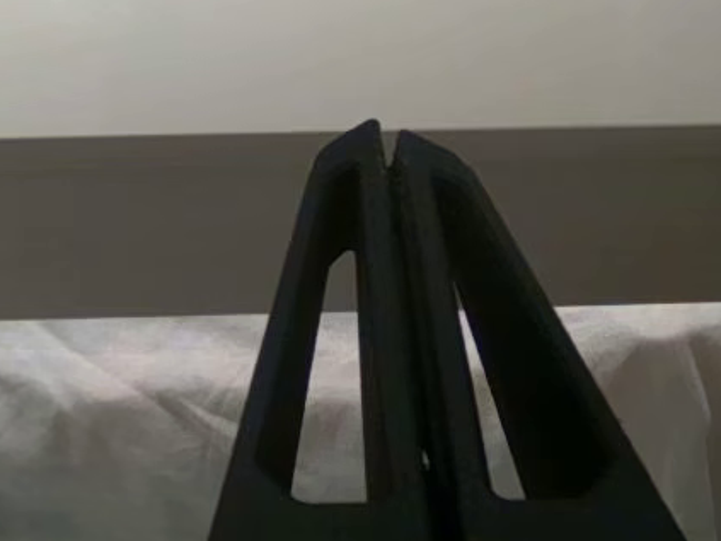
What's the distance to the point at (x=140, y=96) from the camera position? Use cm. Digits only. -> 39.6
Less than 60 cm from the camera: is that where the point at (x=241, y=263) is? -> Yep.
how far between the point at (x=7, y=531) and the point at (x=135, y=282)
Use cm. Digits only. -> 37.5
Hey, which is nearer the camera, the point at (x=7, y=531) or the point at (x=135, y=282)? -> point at (x=135, y=282)
